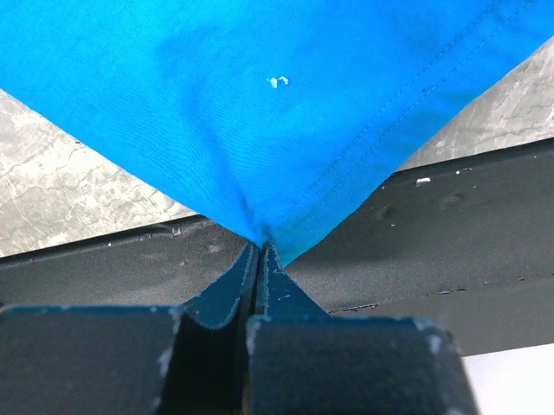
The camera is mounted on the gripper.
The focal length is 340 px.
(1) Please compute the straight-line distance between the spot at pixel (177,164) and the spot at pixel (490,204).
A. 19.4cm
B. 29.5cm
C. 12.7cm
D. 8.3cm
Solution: C. 12.7cm
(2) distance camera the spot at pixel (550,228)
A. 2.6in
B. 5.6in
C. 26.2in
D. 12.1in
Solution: B. 5.6in
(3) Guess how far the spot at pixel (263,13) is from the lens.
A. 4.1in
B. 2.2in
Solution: A. 4.1in
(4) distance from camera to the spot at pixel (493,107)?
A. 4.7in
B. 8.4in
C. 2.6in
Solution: A. 4.7in
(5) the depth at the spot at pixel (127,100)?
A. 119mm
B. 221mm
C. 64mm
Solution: A. 119mm
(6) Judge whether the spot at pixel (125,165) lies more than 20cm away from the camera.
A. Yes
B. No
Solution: B. No
